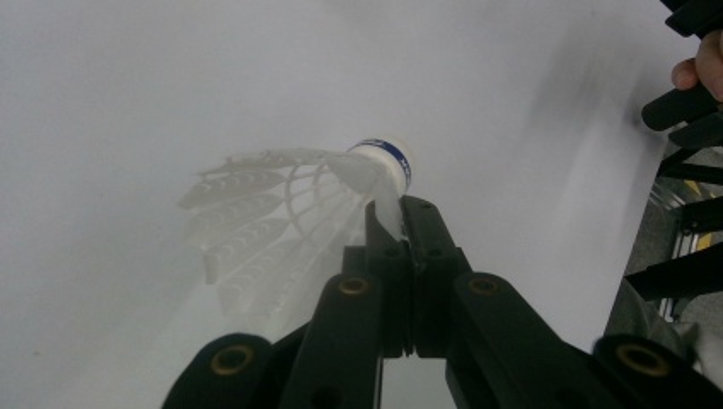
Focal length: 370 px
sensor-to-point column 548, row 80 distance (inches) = 11.0
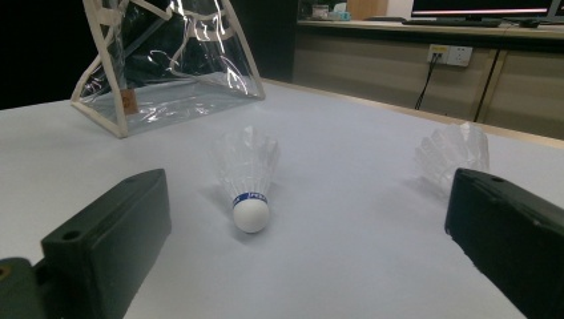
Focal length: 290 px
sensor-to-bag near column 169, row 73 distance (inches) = 16.3
